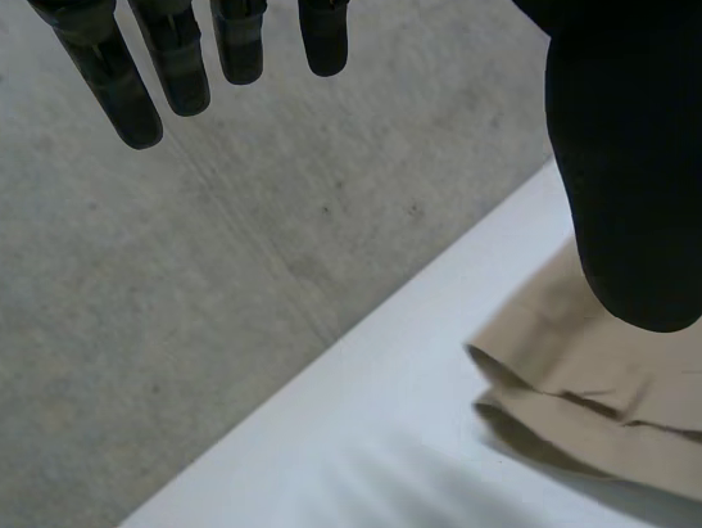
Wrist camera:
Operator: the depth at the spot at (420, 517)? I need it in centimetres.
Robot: Close to 29.6 cm.
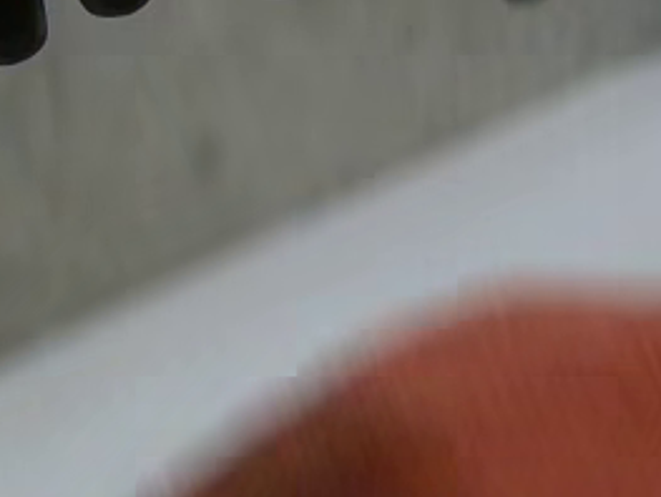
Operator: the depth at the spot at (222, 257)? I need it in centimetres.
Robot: Close to 70.7 cm.
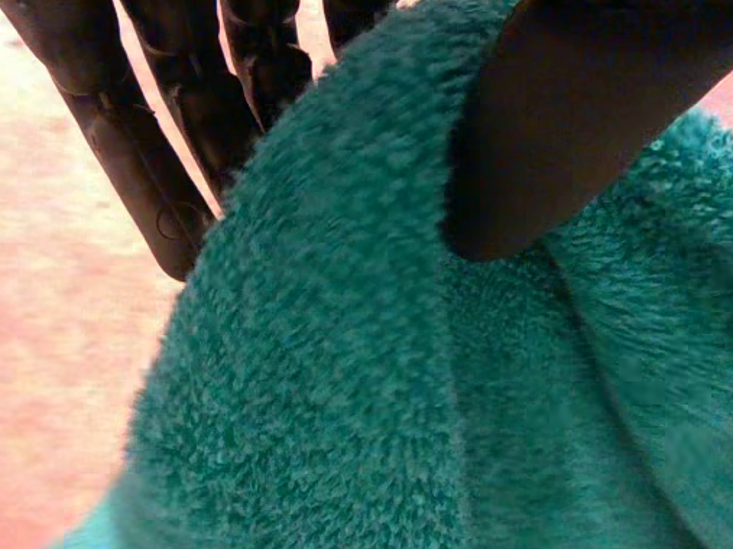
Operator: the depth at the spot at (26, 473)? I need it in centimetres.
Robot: Close to 52.7 cm.
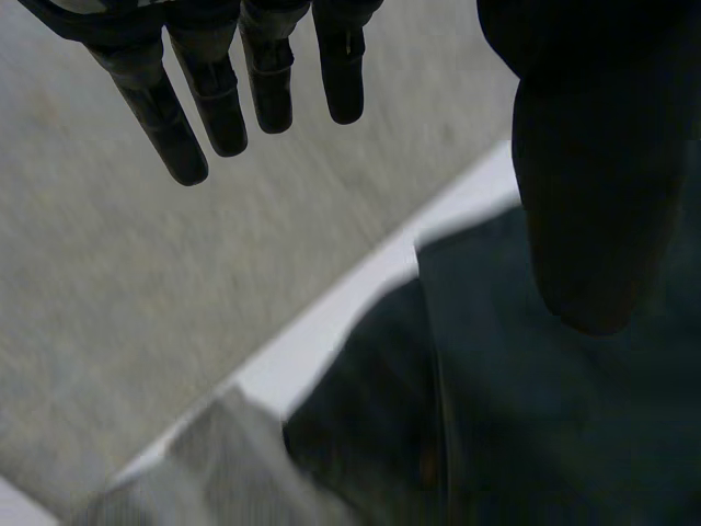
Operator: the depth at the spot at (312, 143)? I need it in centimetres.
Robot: Close to 63.3 cm.
